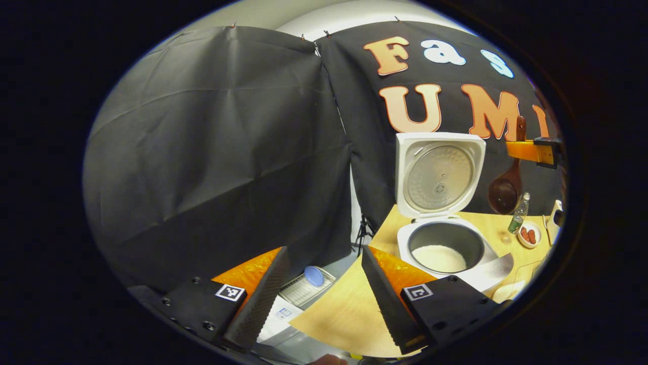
**Question:** Which one is farther, camera-wise: the surface at (395, 212) or the surface at (251, 276)?
**Answer:** the surface at (395, 212)

**Question:** Which one is farther, camera-wise: the surface at (253, 296) or the surface at (284, 66)?
**Answer:** the surface at (284, 66)

**Question:** Which one is farther, camera-wise: the surface at (257, 296) or the surface at (299, 210)?
**Answer:** the surface at (299, 210)

**Question:** distance camera the surface at (301, 69)
Measure in millimetres. A rough figure will do.
**Answer:** Roughly 670 mm from the viewpoint.

